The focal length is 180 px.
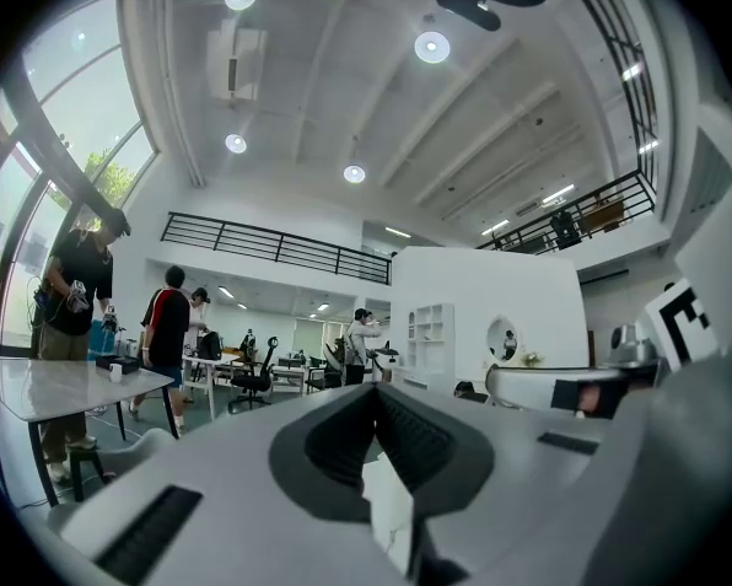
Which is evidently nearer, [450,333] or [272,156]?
[450,333]

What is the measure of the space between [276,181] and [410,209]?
4.383m

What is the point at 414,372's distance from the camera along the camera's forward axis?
2.779 meters

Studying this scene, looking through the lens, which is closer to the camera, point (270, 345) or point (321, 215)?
point (270, 345)

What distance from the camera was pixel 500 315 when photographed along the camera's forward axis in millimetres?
2173

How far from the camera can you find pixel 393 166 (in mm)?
4685

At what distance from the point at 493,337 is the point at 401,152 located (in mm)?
4966

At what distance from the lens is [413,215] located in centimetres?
604.2

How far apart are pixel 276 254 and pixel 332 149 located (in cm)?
329.1

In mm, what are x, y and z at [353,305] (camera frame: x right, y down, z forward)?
(-373, 357, 5322)

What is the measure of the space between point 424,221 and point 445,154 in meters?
2.377

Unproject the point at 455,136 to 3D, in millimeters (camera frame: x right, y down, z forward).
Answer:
(2316, -4110, 3699)

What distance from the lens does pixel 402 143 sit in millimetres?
4128

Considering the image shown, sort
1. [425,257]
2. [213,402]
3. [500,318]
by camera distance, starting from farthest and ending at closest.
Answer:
[425,257]
[500,318]
[213,402]

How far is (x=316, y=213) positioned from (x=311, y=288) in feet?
7.213

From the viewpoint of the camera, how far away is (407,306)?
407.6 centimetres

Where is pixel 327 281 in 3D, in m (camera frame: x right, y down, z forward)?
(-0.917, -0.261, 4.332)

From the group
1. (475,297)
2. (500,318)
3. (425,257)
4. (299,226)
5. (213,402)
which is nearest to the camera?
(213,402)

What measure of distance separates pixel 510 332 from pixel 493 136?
4.816 meters

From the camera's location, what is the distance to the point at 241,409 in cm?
214.7

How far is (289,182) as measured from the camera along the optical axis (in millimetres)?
4632

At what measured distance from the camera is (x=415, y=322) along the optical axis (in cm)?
344.6
